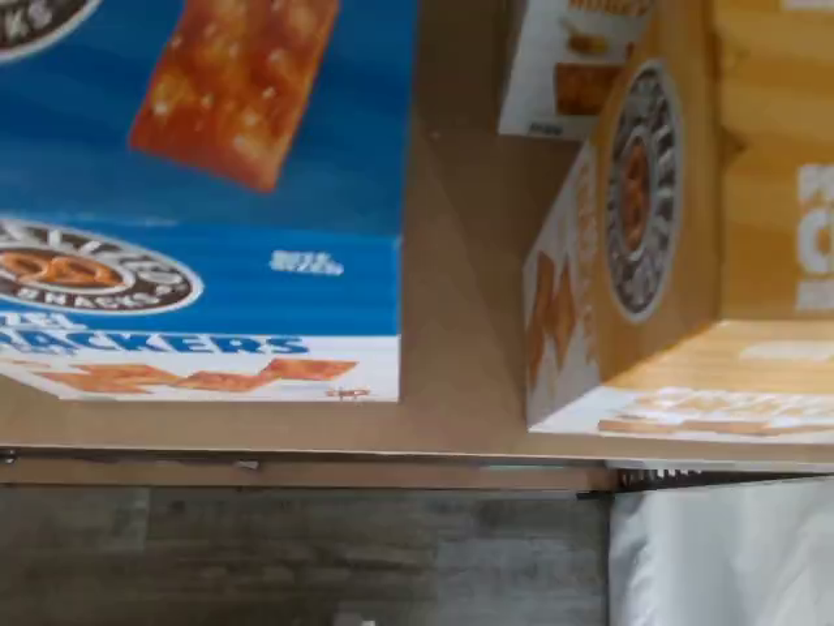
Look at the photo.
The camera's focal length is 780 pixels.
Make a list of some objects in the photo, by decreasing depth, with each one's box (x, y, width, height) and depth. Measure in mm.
white plastic bag: [610, 479, 224, 147]; 931 mm
yellow cracker box: [525, 0, 309, 443]; 144 mm
blue cracker box: [0, 0, 417, 402]; 128 mm

